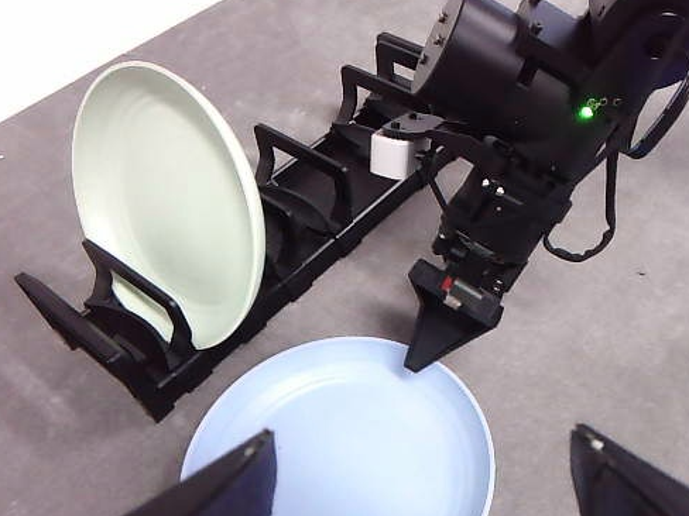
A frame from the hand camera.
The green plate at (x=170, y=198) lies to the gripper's left.
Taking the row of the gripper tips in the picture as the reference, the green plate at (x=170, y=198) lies above it.
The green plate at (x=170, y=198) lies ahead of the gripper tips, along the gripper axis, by 35 centimeters.
